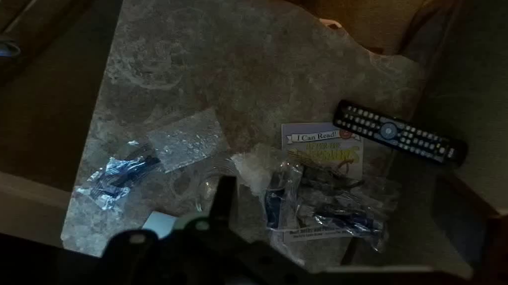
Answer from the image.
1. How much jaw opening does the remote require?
~47 mm
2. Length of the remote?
~216 mm
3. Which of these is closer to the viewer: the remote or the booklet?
The remote
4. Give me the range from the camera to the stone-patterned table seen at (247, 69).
~642 mm
